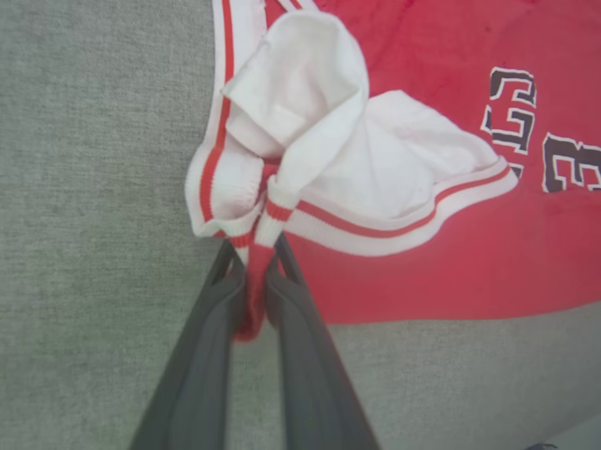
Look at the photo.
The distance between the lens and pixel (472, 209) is 181 mm.
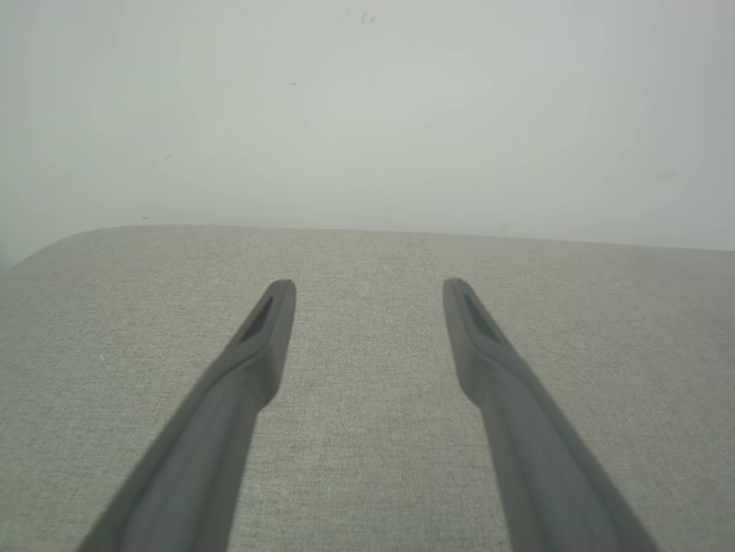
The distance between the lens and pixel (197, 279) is 373 mm.
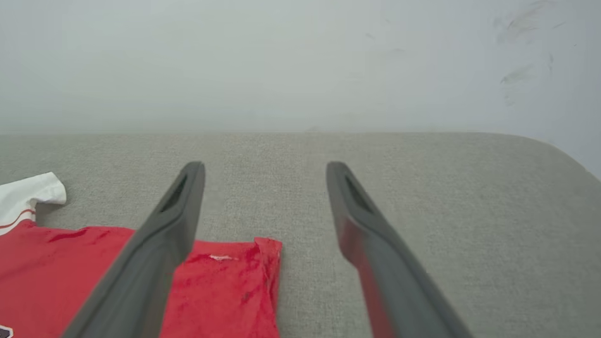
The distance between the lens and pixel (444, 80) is 568 mm.
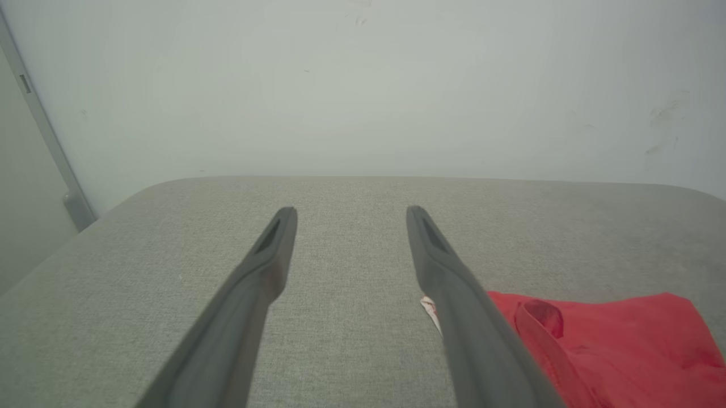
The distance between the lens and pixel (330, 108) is 606 mm.
